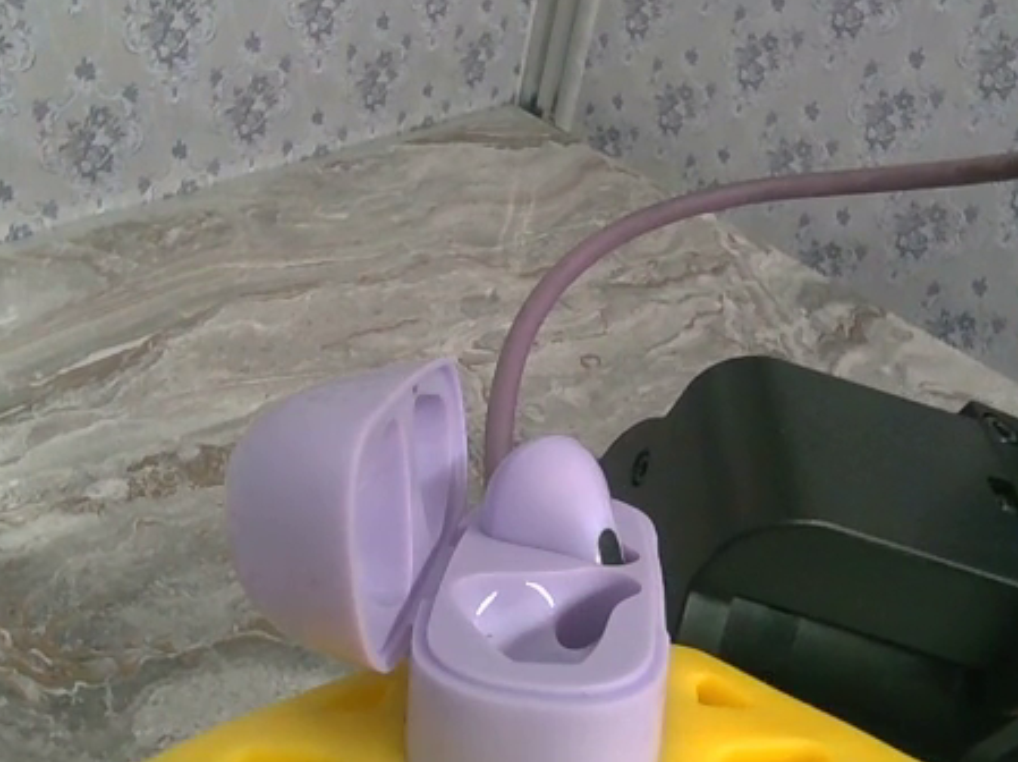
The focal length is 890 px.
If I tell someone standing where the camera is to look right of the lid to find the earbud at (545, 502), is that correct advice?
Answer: Yes
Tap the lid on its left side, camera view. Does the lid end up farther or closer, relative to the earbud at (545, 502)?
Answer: Closer
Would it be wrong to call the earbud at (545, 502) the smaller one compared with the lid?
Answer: No
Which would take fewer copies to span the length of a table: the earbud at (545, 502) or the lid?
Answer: The lid
